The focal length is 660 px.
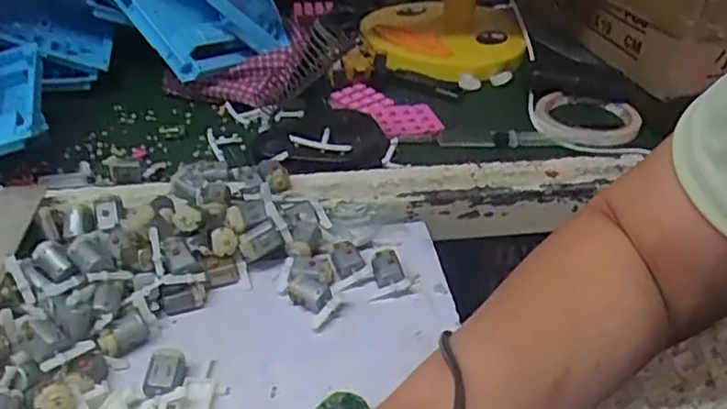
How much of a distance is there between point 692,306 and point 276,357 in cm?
23.7

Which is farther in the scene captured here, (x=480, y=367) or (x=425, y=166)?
(x=425, y=166)

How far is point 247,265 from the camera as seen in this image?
0.467 meters

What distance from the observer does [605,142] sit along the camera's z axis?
2.012 ft

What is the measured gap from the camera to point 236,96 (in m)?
0.652

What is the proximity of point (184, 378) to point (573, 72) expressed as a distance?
0.504 meters

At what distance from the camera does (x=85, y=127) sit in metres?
0.614

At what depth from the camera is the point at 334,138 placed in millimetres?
573

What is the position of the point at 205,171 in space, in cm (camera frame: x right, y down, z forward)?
(-12.3, -2.5, 51.5)

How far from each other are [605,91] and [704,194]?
0.414 metres

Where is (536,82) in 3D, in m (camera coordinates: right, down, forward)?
(0.179, -0.126, 0.682)

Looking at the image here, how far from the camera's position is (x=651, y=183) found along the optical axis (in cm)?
34.8

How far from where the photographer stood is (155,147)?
1.961ft

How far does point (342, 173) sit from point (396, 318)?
0.508 ft

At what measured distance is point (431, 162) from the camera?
22.52 inches

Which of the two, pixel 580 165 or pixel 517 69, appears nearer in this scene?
pixel 580 165

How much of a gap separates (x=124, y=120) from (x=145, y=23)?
96 mm

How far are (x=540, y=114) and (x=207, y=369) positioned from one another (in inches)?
16.22

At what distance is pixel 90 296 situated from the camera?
40.2 cm

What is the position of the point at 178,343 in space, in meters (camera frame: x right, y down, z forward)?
(-0.117, 0.088, 0.417)

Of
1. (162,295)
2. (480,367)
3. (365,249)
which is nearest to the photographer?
(480,367)

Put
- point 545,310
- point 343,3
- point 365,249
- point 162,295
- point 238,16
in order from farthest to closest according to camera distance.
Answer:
point 343,3
point 238,16
point 365,249
point 162,295
point 545,310
